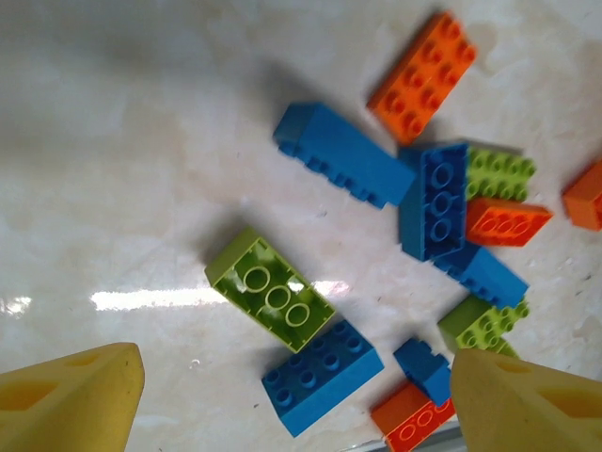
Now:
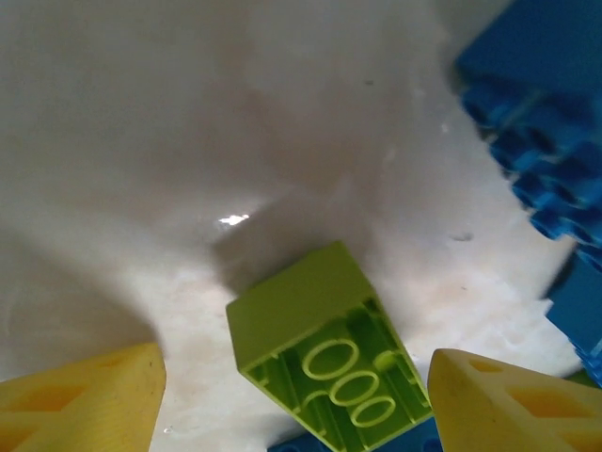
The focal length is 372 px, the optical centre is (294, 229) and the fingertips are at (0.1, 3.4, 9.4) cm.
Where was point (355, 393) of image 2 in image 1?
[280, 302]
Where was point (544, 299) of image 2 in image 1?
[400, 243]
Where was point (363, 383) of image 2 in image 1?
[282, 295]
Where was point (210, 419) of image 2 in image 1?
[217, 355]
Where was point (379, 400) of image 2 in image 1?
[296, 305]
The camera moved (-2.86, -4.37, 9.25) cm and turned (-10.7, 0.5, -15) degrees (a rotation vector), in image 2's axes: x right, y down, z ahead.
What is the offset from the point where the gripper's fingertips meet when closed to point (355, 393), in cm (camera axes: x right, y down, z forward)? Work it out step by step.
Match in image 1: (280, 302)
Lens distortion: small
With the camera's turn undone = (280, 302) rotated by (10.7, -0.5, 15) degrees = (268, 226)
Parallax in y = 226 - 393 = -167 px
Pixels from centre = 226 - 229 = -3 px
Depth = (focal length · move down - pixels from centre · move ahead) / parallax = (372 · (-4.37) - (-3) · 9.25) / (-167) = (-1625.64 - (-27.75)) / (-167) = -1597.89 / (-167) = 9.6 cm
Right of the camera = (x - centre x) · depth / focal length = (355 - 294) · 9.6 / 372 = 1.6 cm
Down from the camera = (y - centre y) · depth / focal length = (393 - 229) · 9.6 / 372 = 4.2 cm
From the fingertips = (right, down, depth) - fingertips = (1.6, 4.2, 9.6) - (0.1, 3.4, 9.4) = (1.5, 0.8, 0.2) cm
Between the fingers? yes
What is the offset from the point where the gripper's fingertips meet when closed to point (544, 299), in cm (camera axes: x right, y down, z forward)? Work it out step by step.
Match in image 1: (400, 243)
Lens distortion: small
With the camera's turn undone = (400, 243) rotated by (10.7, -0.5, 15) degrees = (399, 201)
Parallax in x = 399 - 544 = -145 px
Pixels from centre = 399 - 294 = 105 px
Depth = (focal length · move right - pixels from centre · move ahead) / parallax = (372 · (-2.86) - 105 · 9.25) / (-145) = (-1063.92 - 971.25) / (-145) = -2035.17 / (-145) = 14.0 cm
Right of the camera = (x - centre x) · depth / focal length = (544 - 294) · 14.0 / 372 = 9.4 cm
Down from the camera = (y - centre y) · depth / focal length = (299 - 229) · 14.0 / 372 = 2.6 cm
From the fingertips = (right, down, depth) - fingertips = (9.4, 2.6, 14.0) - (0.1, 3.4, 9.4) = (9.3, -0.8, 4.6) cm
Between the fingers? no
